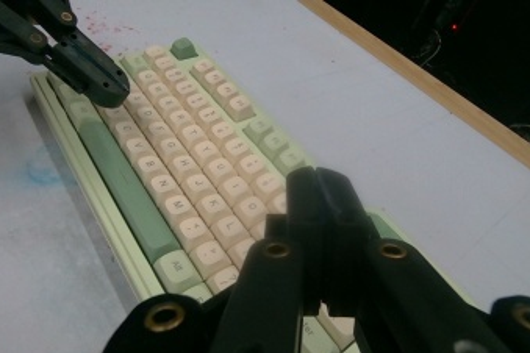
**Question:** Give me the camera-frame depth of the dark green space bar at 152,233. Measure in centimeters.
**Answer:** 18.8cm

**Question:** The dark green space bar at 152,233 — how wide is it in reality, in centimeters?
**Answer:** 1.8cm

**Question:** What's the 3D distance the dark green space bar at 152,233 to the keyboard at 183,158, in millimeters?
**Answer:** 59mm

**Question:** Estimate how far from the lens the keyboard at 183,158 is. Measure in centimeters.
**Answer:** 22.6cm

